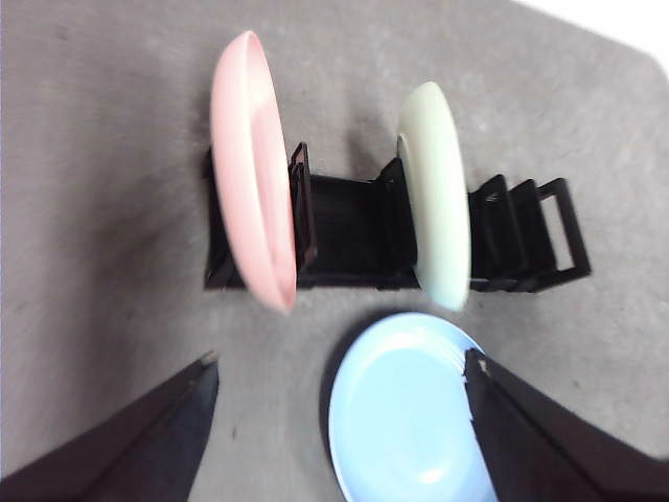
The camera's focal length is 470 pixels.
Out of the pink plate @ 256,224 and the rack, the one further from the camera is the rack.
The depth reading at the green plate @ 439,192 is 332 millimeters.
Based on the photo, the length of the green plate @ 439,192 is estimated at 180 millimeters.
